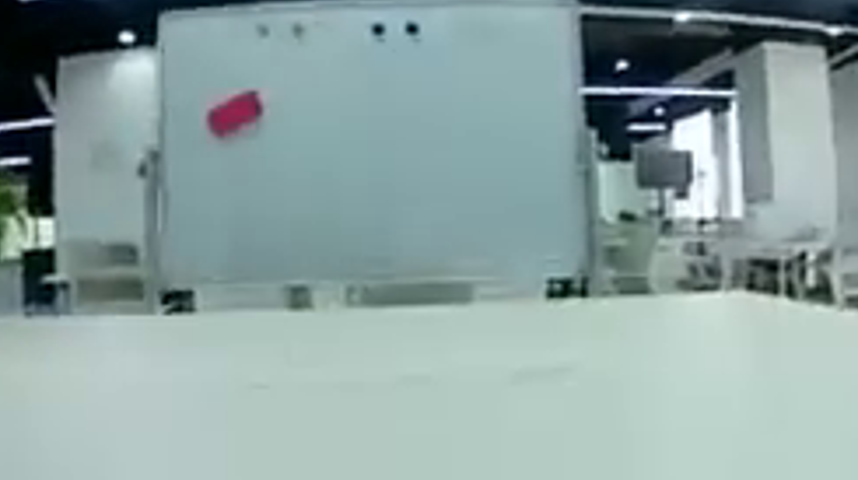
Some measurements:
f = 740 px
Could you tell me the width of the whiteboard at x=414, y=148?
About 0.58m across.

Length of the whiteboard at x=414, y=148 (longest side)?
Looks like 0.87m.

